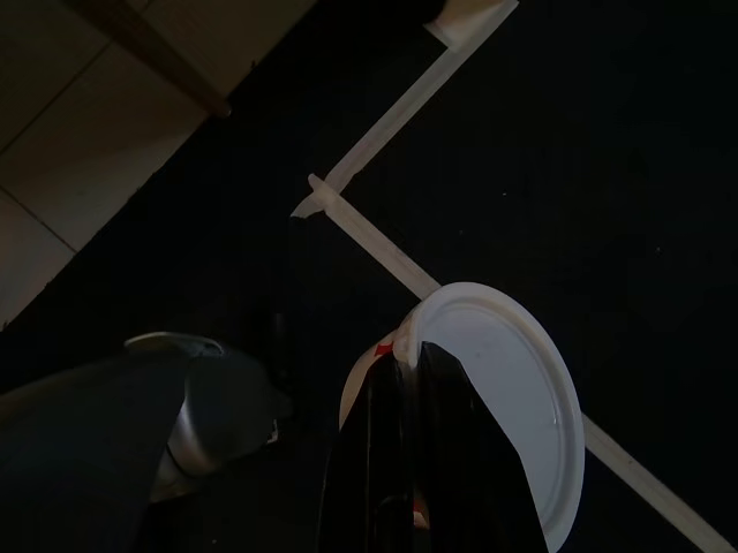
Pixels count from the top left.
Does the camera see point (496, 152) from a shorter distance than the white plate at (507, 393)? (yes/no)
No
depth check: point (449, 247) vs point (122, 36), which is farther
Point (449, 247)
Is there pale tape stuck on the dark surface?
Yes, there is.
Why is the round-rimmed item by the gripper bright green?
It isn't green; it's white.
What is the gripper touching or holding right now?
It seems to be gripping the rim of a white, round-edged container or lid.
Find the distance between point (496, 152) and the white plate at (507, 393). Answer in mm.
Approx. 605 mm
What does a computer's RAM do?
It temporarily holds the data and programs the computer is currently using.
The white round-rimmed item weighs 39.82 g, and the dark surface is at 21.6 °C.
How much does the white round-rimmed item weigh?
39.82 g
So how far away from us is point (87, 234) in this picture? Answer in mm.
Approx. 671 mm
